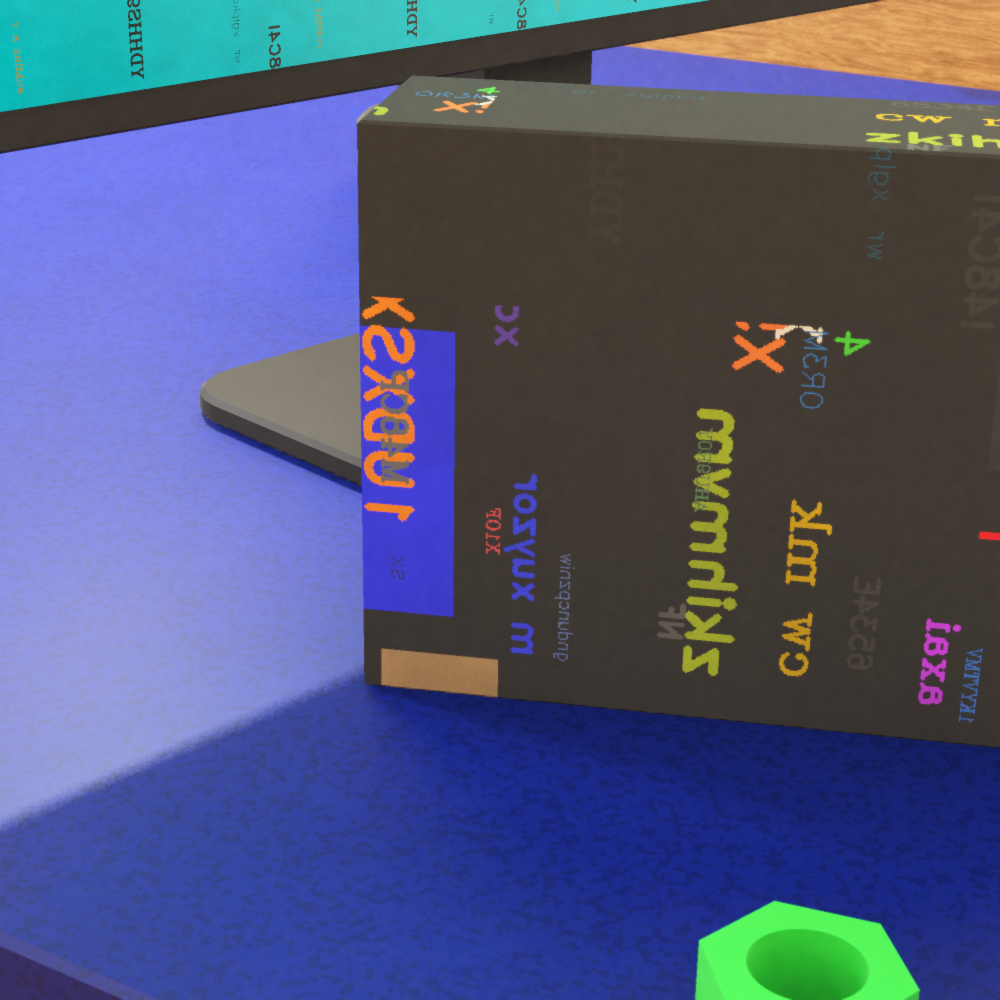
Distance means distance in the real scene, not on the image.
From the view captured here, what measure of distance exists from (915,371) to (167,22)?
0.247 metres

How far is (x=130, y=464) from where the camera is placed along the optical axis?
685 millimetres

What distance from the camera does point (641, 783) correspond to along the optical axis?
49.6 cm

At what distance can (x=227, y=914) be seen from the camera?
1.449 ft

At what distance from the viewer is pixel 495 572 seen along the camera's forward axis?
520 millimetres

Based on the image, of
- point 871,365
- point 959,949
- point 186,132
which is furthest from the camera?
point 186,132

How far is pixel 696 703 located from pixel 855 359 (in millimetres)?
104

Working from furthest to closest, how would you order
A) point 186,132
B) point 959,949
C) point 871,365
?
point 186,132 > point 871,365 > point 959,949

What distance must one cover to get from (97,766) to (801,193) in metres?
0.224

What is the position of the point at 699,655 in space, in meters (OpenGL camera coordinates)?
(0.052, -0.041, -0.519)

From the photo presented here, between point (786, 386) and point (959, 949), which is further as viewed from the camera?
point (786, 386)

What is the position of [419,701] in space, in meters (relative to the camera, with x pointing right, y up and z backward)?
(-0.022, -0.054, -0.533)

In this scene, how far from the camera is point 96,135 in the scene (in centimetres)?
57.4

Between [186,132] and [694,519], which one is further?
[186,132]

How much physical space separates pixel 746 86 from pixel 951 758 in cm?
87.1

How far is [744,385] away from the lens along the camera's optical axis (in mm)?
488

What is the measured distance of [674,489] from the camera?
502mm

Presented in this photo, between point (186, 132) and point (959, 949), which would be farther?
point (186, 132)

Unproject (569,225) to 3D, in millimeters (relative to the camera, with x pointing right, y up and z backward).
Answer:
(17, 67, -481)

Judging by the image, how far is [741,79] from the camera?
133.2 cm

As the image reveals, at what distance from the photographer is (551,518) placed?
20.13 inches

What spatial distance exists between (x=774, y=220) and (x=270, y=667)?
189mm

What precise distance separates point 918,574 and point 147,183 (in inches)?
25.52
